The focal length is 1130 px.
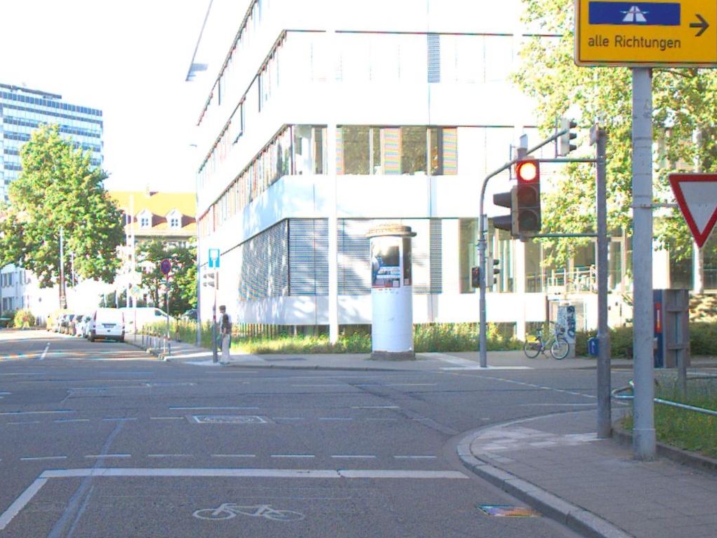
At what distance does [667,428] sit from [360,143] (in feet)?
135

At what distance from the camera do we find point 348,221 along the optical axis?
1877 inches

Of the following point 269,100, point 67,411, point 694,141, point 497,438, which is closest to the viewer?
point 497,438

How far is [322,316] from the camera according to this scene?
47.2 m

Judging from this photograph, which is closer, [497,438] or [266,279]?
[497,438]

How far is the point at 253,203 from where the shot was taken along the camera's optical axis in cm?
5725

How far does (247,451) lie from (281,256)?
3657 cm

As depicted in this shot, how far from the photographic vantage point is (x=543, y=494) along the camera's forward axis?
9.91 m

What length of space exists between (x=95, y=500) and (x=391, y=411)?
930 cm

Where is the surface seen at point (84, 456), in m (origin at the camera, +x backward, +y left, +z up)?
(-12.24, 3.04, -1.98)

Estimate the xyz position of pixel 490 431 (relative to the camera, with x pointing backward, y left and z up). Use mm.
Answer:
(-15248, -1765, -2079)

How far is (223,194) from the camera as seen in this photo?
73812 mm

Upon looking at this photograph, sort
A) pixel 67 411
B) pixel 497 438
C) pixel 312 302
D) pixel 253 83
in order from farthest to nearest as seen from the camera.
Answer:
pixel 253 83 → pixel 312 302 → pixel 67 411 → pixel 497 438

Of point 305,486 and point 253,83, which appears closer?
point 305,486

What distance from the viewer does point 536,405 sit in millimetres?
19078

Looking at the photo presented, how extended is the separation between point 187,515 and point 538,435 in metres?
6.70

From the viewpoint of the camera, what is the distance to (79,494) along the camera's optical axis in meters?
9.60

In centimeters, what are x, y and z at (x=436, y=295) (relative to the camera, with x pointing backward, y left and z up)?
(-4828, -329, -106)

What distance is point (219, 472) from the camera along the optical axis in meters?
11.1

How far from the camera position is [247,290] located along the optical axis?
6175 cm

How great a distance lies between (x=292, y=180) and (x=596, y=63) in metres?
36.0

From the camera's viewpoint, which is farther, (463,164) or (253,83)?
(253,83)

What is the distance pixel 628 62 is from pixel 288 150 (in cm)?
3630
